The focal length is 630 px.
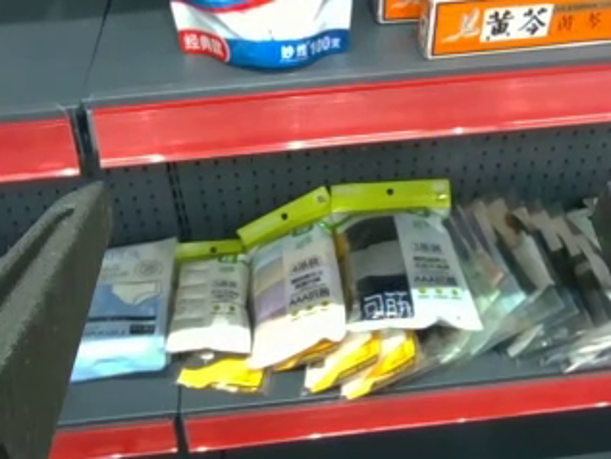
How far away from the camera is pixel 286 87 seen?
16.82 inches

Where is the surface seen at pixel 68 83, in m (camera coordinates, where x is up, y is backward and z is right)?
(0.102, -0.444, -0.166)

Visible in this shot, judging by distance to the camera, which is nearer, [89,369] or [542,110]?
[542,110]

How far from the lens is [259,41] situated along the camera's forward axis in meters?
0.427

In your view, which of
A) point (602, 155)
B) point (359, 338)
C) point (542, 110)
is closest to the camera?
point (542, 110)

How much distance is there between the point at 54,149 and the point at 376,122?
0.217 m

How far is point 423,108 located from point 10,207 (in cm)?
60.9

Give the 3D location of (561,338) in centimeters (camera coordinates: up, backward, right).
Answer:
(-12.7, -75.0, 29.7)

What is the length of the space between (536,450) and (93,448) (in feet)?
2.527

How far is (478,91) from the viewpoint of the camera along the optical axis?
17.19 inches

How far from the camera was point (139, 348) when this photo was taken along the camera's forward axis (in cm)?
73.8

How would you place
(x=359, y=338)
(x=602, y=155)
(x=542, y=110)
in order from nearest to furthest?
(x=542, y=110)
(x=359, y=338)
(x=602, y=155)

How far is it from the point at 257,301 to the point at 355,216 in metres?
0.160

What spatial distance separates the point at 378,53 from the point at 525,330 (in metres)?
0.434

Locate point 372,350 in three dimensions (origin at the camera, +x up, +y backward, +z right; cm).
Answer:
(-13.2, -70.3, 7.2)

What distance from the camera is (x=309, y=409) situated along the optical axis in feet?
2.351

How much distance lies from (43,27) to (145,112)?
0.554 ft

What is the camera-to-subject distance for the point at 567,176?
3.037 ft

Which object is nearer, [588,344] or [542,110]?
[542,110]

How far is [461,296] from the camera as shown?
0.710 meters

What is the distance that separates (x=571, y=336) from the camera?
0.750 m

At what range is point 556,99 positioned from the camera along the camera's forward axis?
0.445 m
